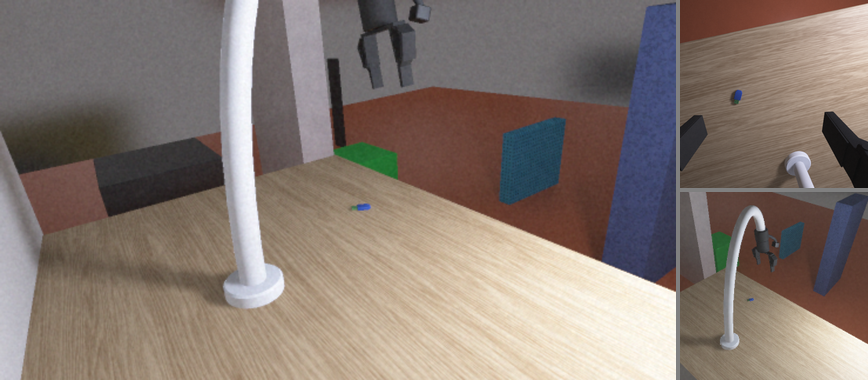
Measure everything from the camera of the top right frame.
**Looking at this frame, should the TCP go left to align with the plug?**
Yes

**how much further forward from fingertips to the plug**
22.8 centimetres

